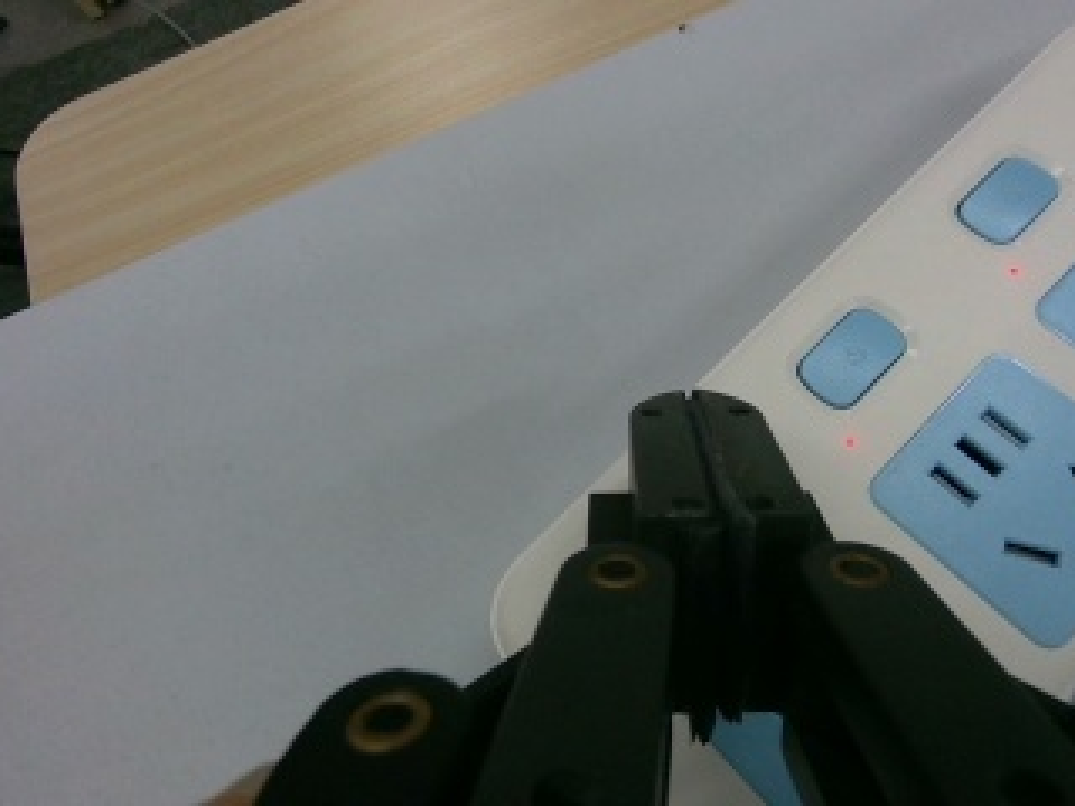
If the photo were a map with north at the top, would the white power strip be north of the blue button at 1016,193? no
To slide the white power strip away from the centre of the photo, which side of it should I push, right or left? left
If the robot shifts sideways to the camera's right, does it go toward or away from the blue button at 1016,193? toward
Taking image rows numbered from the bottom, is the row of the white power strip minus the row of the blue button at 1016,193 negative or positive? negative
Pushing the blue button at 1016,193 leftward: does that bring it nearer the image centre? yes
